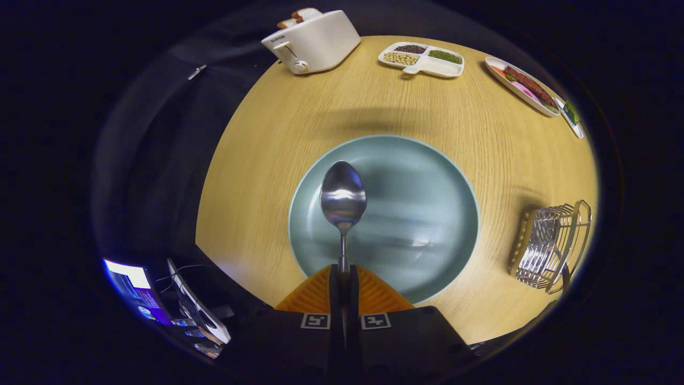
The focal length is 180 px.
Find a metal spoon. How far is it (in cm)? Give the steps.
Location: (343, 193)
Opposite edges: (328, 220), (364, 211)
Span in pixels = √((364 - 328)² + (220 - 211)²) = 37 px
Real span ≈ 3.0 cm
Depth = focal length · real span / span in pixels = 180 · 3.0 / 37 = 14.6 cm
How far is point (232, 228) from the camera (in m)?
0.265
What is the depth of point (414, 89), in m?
0.205
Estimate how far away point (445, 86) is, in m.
0.188
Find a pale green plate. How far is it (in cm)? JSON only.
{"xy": [412, 239], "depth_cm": 16.7}
